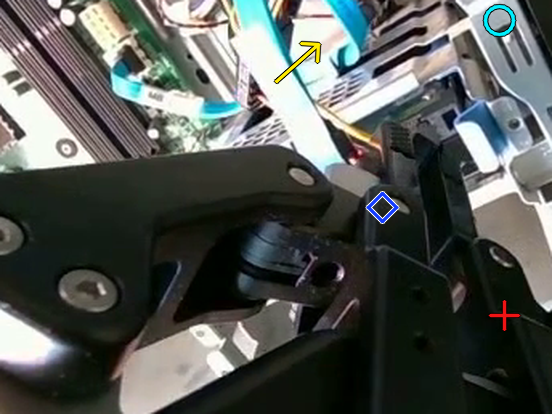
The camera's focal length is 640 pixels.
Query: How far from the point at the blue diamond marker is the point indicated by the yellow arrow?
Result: It's about 19.2 centimetres.
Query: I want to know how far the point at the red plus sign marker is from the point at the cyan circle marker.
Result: Around 7.3 centimetres, point to point.
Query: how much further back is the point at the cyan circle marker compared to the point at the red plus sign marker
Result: Roughly 3.8 centimetres farther from the camera.
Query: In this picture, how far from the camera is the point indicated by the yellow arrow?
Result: Depth: 29.3 centimetres.
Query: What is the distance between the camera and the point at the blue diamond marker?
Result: 11.6 centimetres.
